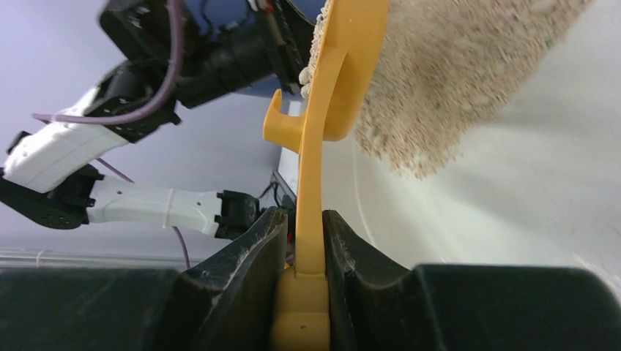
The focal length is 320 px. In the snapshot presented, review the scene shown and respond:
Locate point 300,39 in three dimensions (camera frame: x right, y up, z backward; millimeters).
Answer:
(-7, 133, -310)

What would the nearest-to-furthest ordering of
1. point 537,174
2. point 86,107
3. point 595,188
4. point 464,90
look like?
point 595,188 < point 537,174 < point 464,90 < point 86,107

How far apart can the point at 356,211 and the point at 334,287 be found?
29.2 centimetres

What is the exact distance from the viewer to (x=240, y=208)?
1.856ft

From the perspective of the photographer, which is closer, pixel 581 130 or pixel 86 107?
pixel 581 130

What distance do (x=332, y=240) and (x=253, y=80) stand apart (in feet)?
0.844

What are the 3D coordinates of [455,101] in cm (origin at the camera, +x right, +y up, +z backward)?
(10.9, 5.5, -23.4)

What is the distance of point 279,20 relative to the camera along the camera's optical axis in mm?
292

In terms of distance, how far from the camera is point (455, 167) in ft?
0.755

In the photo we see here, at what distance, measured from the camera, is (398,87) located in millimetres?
301

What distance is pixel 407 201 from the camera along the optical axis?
282 millimetres

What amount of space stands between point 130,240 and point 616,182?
3.115 ft

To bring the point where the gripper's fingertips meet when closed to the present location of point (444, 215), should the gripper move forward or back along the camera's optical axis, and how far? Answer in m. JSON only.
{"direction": "forward", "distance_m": 0.086}

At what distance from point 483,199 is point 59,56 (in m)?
0.865

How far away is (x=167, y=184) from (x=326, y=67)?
77.3 cm

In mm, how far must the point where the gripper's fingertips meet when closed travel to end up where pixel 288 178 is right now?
574

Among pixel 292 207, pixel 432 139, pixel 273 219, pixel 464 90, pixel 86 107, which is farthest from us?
pixel 292 207

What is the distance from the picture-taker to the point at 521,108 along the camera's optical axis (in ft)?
0.601

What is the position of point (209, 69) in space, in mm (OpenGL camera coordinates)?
(-96, 103, -308)

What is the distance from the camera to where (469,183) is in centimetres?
21.5

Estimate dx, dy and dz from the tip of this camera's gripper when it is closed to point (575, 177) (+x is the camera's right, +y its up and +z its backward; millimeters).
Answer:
(132, 17, -2)

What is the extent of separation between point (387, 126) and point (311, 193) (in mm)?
224

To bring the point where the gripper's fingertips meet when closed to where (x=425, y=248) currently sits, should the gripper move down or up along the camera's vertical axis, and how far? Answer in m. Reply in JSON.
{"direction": "down", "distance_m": 0.041}

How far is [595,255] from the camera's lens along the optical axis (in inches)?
5.54

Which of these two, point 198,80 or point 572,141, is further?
point 198,80

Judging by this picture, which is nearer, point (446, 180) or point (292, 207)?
point (446, 180)

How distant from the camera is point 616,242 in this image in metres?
0.134
